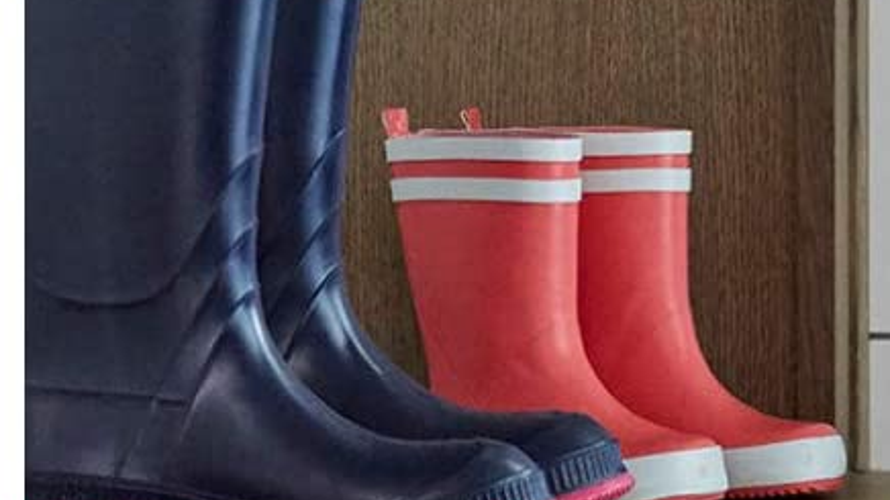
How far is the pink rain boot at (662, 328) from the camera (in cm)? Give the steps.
Opposite edges: (579, 129), (767, 497)
Physical size ≈ 21.0 cm
Size in pixels = sqrt((767 - 579)^2 + (497 - 129)^2) = 413 px
Focal length ≈ 6910 px
Distance from the camera = focal length * physical size / size in pixels = 6910 * 21.0 / 413 = 351.4 cm
